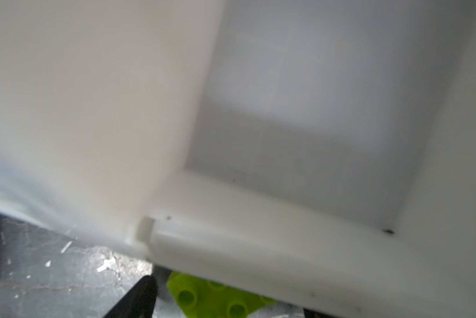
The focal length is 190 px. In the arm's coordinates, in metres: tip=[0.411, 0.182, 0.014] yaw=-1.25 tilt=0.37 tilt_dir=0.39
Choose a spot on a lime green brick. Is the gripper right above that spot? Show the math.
Lime green brick: at (215, 305)
Spot straight below the gripper: (227, 285)
Error right in the image ≈ -0.005 m
Error up in the image ≈ 0.001 m
Image right, in the arm's axes = (cos(yaw), sin(yaw)) = (cos(-1.25), sin(-1.25)) = (0.315, -0.949)
Image up, in the arm's axes = (-sin(yaw), cos(yaw)) = (0.949, 0.315)
Move = error right × image right + error up × image up = -0.005 × (0.315, -0.949) + 0.001 × (0.949, 0.315) = (-0.001, 0.005) m
Goal = tip + move = (0.411, 0.182) + (-0.001, 0.005) = (0.410, 0.187) m
Length of the move = √((-0.001)² + 0.005²) = 0.005 m
Lined up (within 0.02 m)? 0.005 < 0.02, so yes
